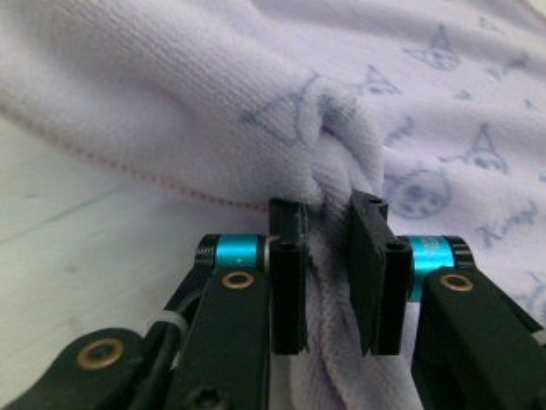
camera to the spot at pixel 12,113 distance pls
Measure in inches.
3 inches.
Which one is more in the foreground, the spot at pixel 91,376 or the spot at pixel 145,122?
The spot at pixel 91,376.
Is distance camera to the spot at pixel 360,322 smaller than 1.5 inches?
No.
Say which is nearer to the lens: the spot at pixel 429,217 or the spot at pixel 471,62.
The spot at pixel 429,217.
Give an estimate of the distance between the spot at pixel 145,122 and the spot at pixel 471,62. Measure in inches.
7 inches.
Tell me the distance from the camera to the spot at pixel 186,322. Measure in inches.
3 inches.
What is the true 3D distance from the spot at pixel 91,376 to the spot at pixel 429,217? Measure in inches.
4 inches.
distance the spot at pixel 360,322 and the spot at pixel 12,113
Measure in inches.
3 inches.
